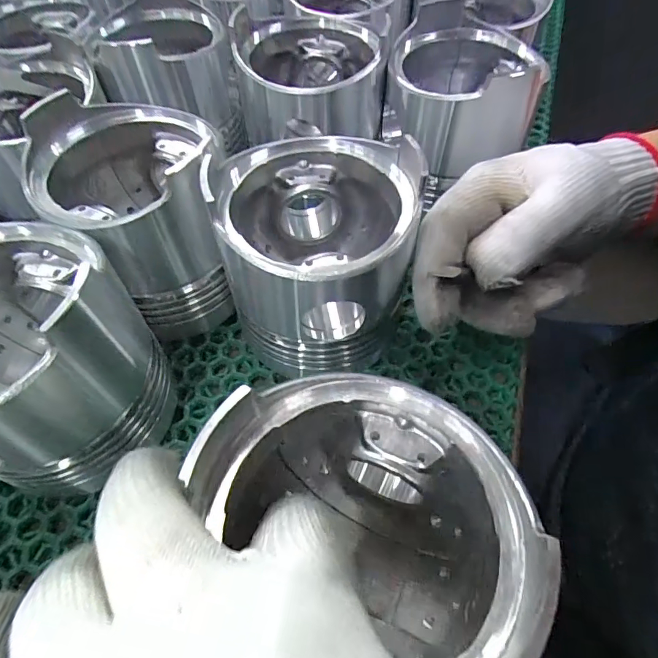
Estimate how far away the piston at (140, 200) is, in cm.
22.1
